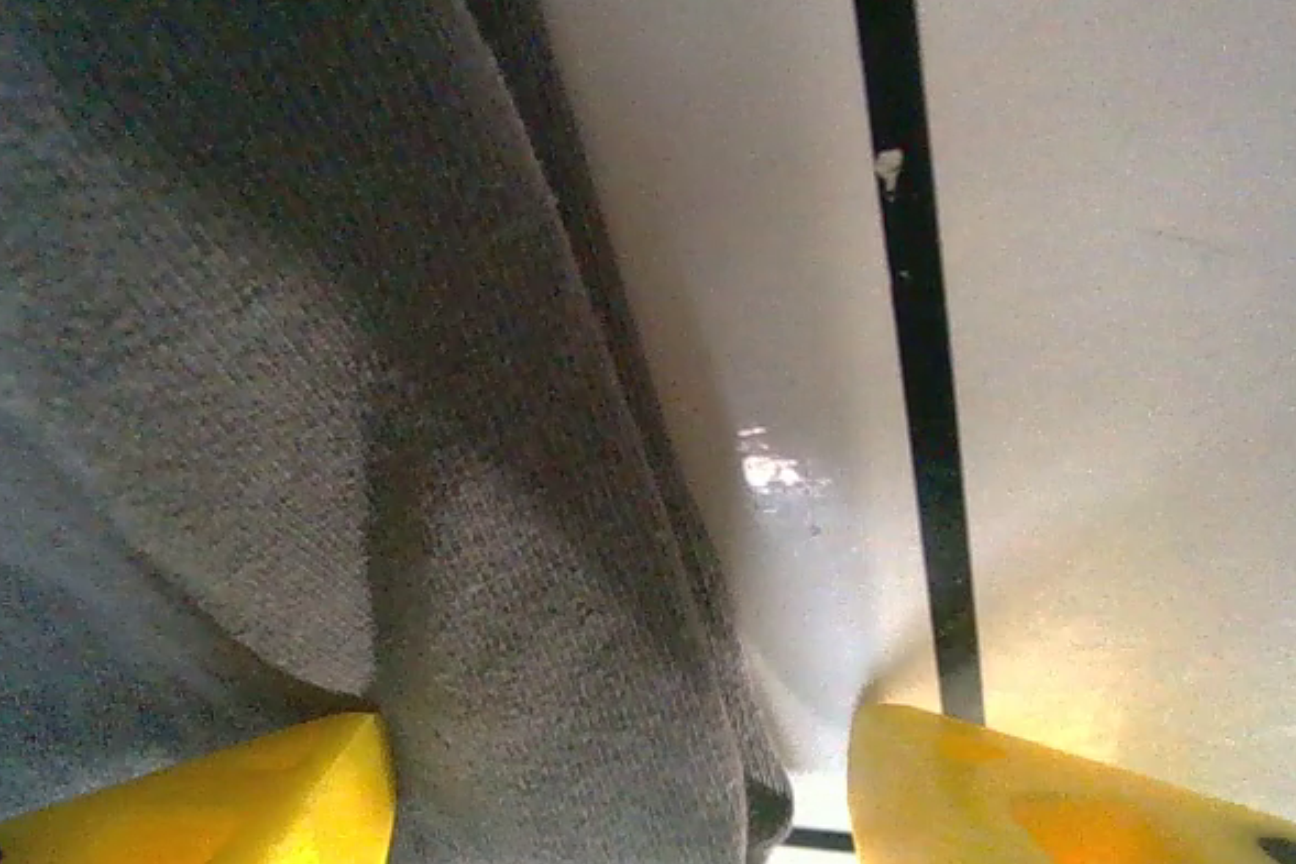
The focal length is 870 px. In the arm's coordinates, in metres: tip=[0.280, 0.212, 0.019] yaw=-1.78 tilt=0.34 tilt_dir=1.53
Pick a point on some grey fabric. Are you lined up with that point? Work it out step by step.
Grey fabric: pixel (251, 238)
Going straight down, the gripper lands at: (619, 754)
Gap right in the picture ≈ -0.029 m
Gap up in the picture ≈ 0.056 m
Picture right, in the arm's axes = (cos(yaw), sin(yaw)) = (cos(-1.78), sin(-1.78)) = (-0.208, -0.978)
Picture up, in the arm's axes = (-sin(yaw), cos(yaw)) = (0.978, -0.208)
Move = gap right · picture right + gap up · picture up = -0.029 · (-0.208, -0.978) + 0.056 · (0.978, -0.208) = (0.061, 0.017) m
Goal = tip + move = (0.280, 0.212) + (0.061, 0.017) = (0.341, 0.229) m
Length of the move = √(0.061² + 0.017²) = 0.063 m
Lined up (within 0.02 m)? 0.063 ≥ 0.02, so no
